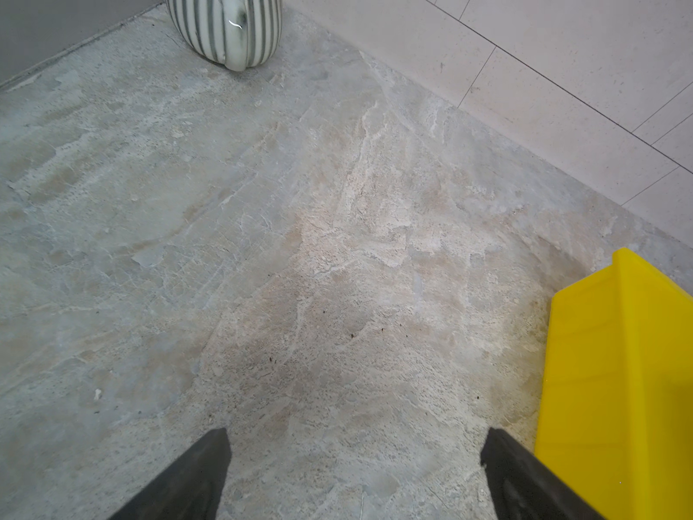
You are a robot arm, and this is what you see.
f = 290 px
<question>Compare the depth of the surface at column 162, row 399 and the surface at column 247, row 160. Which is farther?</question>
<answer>The surface at column 247, row 160.</answer>
